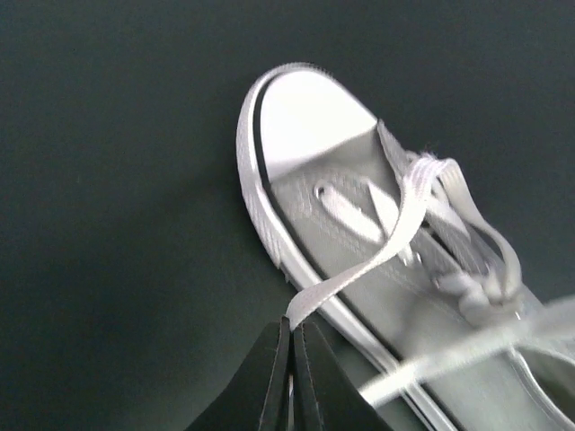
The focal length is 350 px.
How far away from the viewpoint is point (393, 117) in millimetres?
246

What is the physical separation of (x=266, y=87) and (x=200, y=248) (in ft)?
0.29

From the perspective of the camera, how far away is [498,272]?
145 millimetres

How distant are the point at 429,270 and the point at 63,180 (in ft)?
0.58

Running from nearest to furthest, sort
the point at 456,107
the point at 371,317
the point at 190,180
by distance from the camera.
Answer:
1. the point at 371,317
2. the point at 190,180
3. the point at 456,107

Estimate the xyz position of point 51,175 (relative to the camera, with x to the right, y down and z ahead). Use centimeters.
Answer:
(-11.5, -2.1, 17.1)

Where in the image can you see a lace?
(377, 254)

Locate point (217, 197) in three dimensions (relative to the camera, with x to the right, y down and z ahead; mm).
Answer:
(-38, -11, 190)

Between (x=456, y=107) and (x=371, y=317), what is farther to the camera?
(x=456, y=107)

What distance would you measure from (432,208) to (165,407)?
0.14 metres

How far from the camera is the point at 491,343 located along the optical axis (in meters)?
0.13

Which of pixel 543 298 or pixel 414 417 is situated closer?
pixel 414 417

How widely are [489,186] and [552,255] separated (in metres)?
0.06

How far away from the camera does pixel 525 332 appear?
0.402ft

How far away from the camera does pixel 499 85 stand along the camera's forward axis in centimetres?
29.3

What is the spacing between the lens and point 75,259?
0.527 feet

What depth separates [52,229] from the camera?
0.16 meters

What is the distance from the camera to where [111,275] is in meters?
0.16
